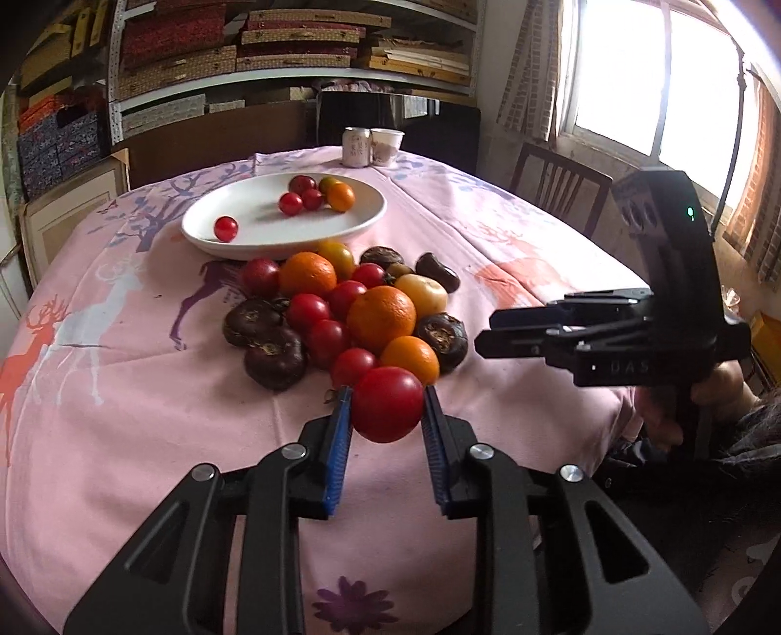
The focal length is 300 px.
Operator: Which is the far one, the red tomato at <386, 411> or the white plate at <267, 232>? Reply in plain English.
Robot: Of the red tomato at <386, 411> and the white plate at <267, 232>, the more remote from the camera is the white plate.
